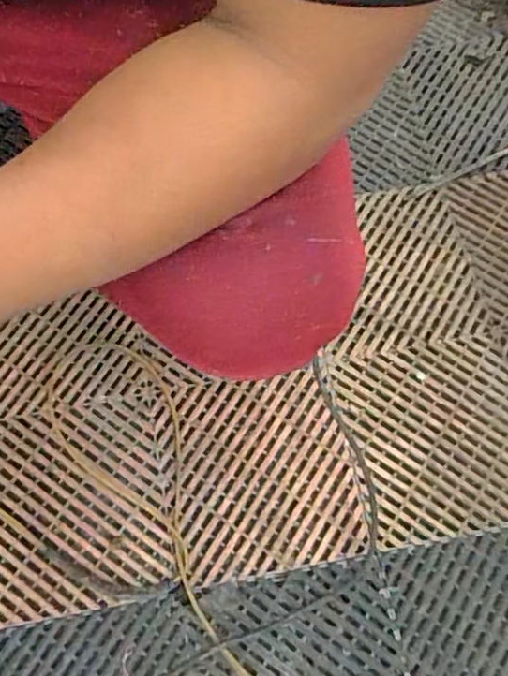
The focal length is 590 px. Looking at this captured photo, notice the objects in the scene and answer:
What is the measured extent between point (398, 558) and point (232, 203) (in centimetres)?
47.2

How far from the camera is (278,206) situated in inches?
11.75

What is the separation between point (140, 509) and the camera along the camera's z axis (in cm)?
60.1

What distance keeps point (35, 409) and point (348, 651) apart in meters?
0.39

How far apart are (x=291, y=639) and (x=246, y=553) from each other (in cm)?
8.5

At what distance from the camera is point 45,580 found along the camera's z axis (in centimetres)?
57.3

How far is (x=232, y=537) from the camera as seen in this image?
0.61 m

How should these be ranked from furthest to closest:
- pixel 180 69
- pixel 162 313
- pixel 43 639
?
pixel 43 639, pixel 162 313, pixel 180 69

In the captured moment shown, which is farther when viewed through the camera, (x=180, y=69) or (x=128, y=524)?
(x=128, y=524)

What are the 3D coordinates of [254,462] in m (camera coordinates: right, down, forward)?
(-0.002, 0.130, 0.631)

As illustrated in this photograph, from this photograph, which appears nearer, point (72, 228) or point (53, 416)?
point (72, 228)

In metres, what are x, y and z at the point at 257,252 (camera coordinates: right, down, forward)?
(0.001, -0.044, 0.293)

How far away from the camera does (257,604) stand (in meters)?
0.59

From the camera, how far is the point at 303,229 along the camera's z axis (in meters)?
0.30

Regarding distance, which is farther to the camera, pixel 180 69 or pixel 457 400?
pixel 457 400

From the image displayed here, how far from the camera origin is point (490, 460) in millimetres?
654

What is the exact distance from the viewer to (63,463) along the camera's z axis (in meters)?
0.61

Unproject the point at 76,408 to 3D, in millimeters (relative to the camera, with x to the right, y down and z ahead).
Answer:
(-194, 76, 625)

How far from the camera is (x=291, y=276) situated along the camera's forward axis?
0.30 metres

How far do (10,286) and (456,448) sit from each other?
531 millimetres

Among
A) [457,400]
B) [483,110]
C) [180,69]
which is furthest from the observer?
[483,110]

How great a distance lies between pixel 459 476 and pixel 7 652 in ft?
1.59

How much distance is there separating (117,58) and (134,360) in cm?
36.8
